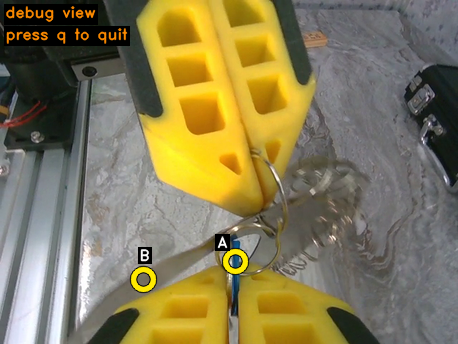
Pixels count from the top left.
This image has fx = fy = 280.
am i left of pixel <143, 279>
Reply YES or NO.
NO

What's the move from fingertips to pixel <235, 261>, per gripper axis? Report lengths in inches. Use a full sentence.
The arm brings its fingertips to pixel <235, 261> by translating the gripper 0.0 inches to the right, 0.6 inches up and 0.3 inches back.

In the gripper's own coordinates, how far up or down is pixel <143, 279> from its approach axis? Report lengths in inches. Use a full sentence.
From the hand camera's perspective, pixel <143, 279> is offset from the gripper centerline by 4.9 inches down.

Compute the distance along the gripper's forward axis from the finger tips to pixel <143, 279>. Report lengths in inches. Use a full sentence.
In the pointing direction, the distance still to close between the jaws and pixel <143, 279> is 4.6 inches.

